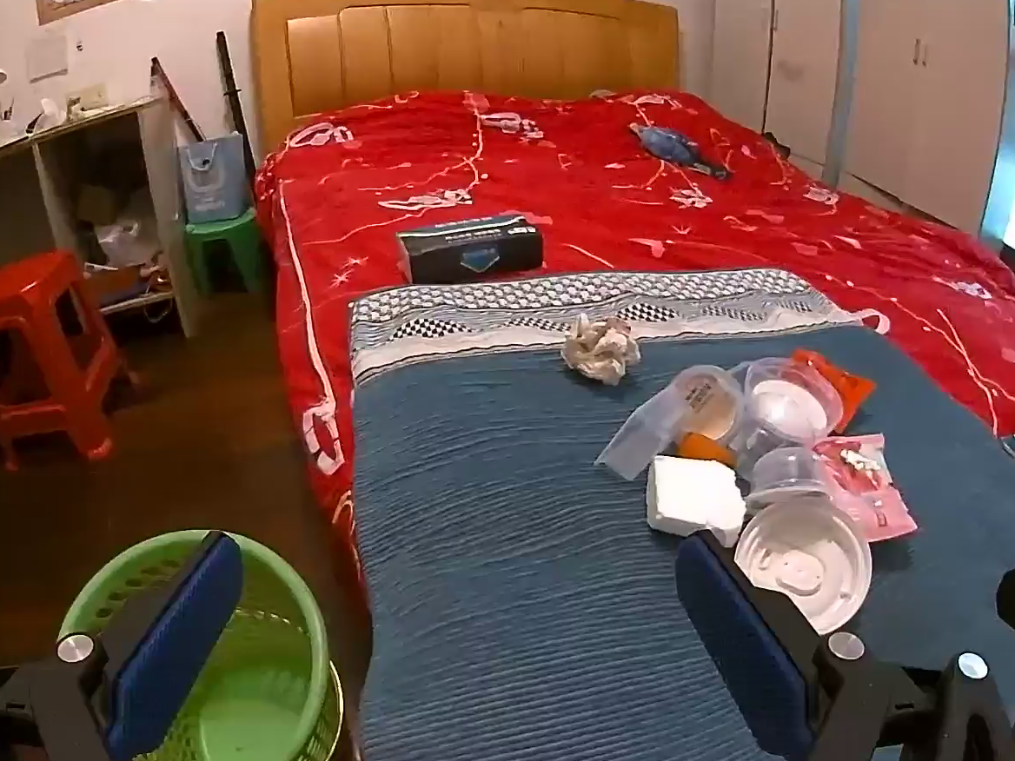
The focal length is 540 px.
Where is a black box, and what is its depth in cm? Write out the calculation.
Location: (471, 247)
Edges: (406, 261), (542, 238)
Size in the image = √((542 - 406)² + (261 - 238)²) = 138 px
Actual size ≈ 17.4 cm
Distance from the camera = focal length · actual size / size in the image = 540 · 17.4 / 138 = 68.1 cm
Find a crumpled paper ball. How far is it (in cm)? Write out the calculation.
Location: (600, 351)
Edges: (568, 335), (637, 362)
Size in the image = √((637 - 568)² + (362 - 335)²) = 74 px
Actual size ≈ 6.7 cm
Distance from the camera = focal length · actual size / size in the image = 540 · 6.7 / 74 = 48.9 cm
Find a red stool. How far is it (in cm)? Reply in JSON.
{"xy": [39, 360], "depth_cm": 96.4}
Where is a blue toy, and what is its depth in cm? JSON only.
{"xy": [673, 147], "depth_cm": 134.2}
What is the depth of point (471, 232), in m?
0.658
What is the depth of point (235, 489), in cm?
106.0
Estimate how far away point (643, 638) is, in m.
0.250
